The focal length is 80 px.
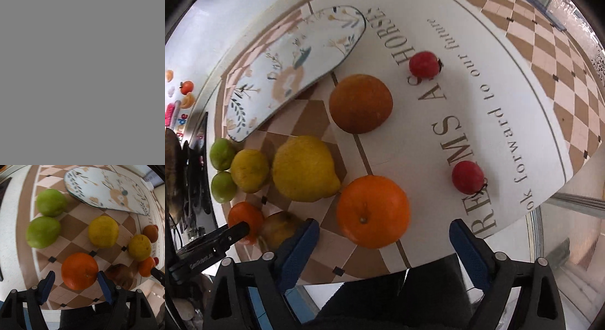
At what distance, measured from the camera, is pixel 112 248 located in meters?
0.166

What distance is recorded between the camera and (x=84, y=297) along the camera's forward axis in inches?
6.21

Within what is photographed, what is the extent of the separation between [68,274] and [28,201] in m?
0.189

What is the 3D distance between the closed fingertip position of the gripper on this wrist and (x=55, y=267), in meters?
0.046

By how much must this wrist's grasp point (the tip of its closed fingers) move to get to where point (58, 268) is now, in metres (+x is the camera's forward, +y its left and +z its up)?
(0.019, 0.038, -0.002)

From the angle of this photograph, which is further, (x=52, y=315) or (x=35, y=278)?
(x=52, y=315)

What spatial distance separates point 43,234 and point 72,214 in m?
0.081

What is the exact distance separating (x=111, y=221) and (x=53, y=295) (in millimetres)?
192

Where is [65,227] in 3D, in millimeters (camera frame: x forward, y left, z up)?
(149, 34, 40)

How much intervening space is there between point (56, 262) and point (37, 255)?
0.141ft

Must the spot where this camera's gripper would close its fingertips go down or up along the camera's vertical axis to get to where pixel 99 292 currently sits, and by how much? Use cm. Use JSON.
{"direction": "down", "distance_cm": 6.9}

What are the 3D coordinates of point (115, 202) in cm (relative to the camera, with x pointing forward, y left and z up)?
(15.9, -8.3, 11.1)

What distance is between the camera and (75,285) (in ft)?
0.326

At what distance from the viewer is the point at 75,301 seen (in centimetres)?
15.4

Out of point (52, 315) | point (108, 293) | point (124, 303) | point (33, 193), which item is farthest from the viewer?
point (52, 315)

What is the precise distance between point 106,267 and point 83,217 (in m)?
0.118

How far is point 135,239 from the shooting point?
0.459 feet

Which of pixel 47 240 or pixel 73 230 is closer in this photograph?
pixel 47 240

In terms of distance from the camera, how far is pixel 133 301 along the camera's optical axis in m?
0.053

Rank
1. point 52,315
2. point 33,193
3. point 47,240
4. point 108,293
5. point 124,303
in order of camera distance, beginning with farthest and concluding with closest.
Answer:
point 52,315 → point 33,193 → point 47,240 → point 108,293 → point 124,303

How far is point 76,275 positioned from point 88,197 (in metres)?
0.156

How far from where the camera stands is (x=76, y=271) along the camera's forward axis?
10.0cm

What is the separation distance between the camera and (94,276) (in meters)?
0.109

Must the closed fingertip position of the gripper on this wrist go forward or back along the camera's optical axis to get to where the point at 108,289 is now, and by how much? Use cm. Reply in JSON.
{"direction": "back", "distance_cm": 5.8}

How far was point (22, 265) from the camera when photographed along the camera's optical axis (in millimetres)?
133

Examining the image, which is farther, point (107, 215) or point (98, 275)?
point (107, 215)

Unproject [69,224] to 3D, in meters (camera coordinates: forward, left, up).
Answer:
(0.150, 0.025, 0.045)
